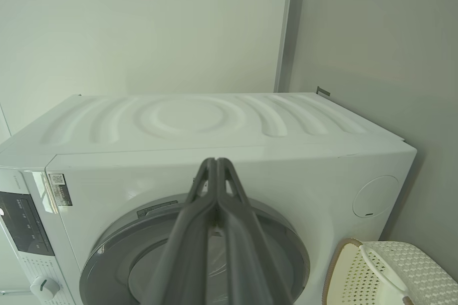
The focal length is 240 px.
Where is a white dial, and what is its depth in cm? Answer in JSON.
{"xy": [45, 287], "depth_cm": 54.8}
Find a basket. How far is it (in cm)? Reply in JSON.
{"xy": [426, 297], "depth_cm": 39.2}
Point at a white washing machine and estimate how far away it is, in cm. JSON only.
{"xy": [87, 177], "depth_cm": 43.4}
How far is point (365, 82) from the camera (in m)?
0.674
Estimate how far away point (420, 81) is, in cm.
50.7
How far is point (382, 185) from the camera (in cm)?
50.1
